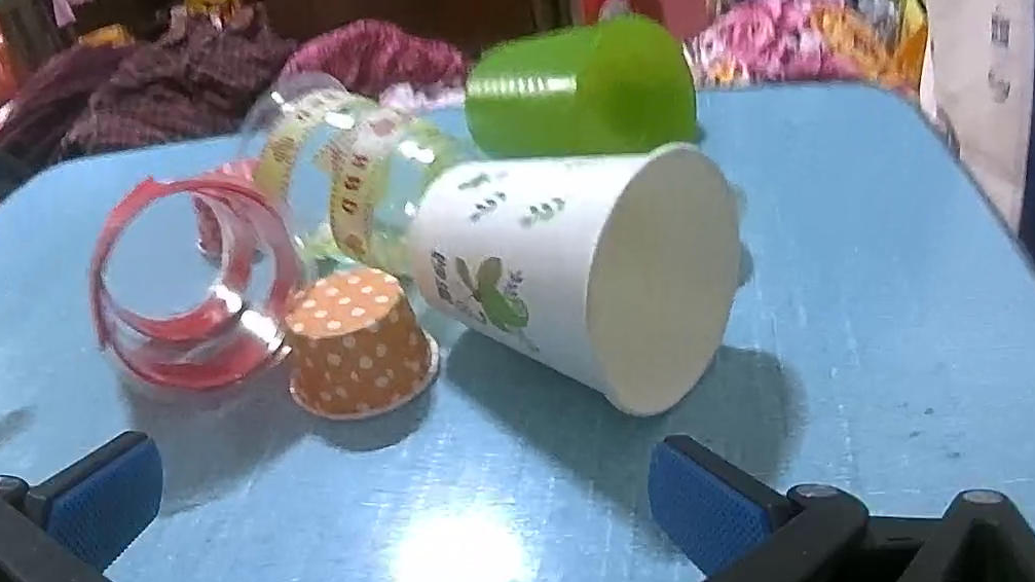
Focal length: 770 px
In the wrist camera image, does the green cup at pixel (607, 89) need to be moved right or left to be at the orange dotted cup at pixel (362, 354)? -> left
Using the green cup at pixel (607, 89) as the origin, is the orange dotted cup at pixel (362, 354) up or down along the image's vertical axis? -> down
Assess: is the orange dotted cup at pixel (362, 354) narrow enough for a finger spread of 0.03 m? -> no
